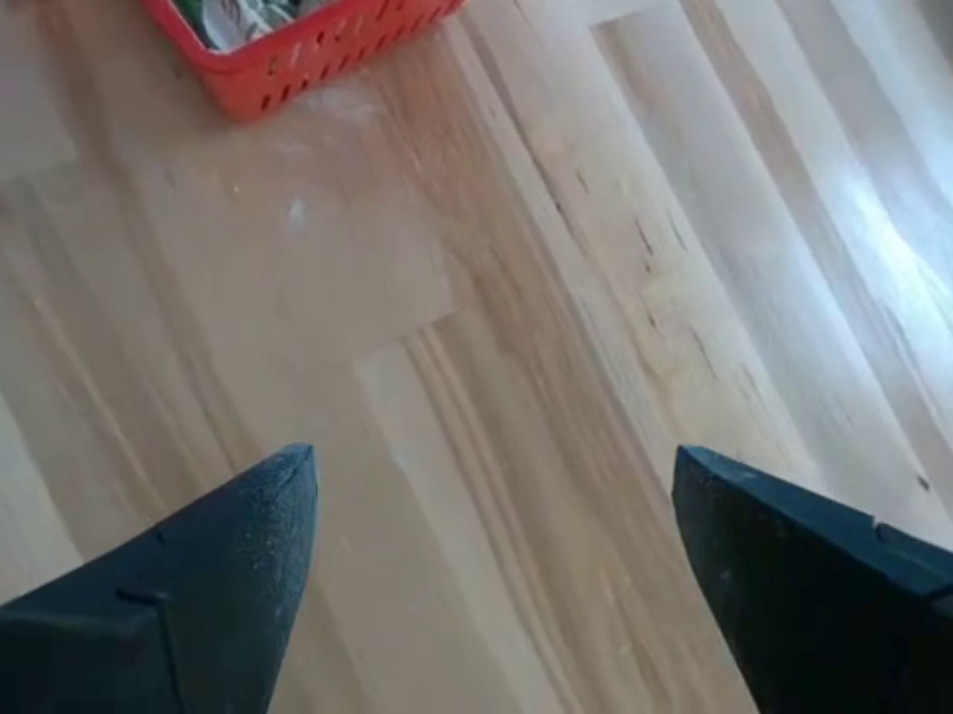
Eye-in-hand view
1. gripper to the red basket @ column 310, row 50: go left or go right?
Easy: left.
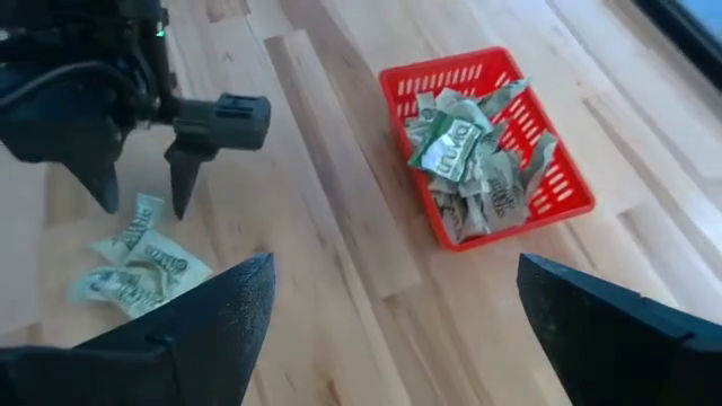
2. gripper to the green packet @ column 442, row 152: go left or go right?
Easy: right.
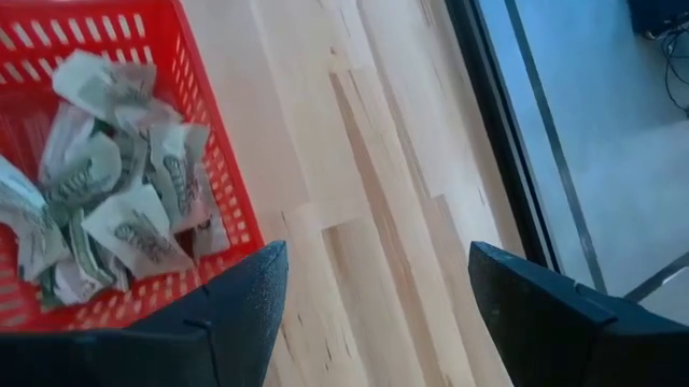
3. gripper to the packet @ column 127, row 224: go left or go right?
Easy: left.
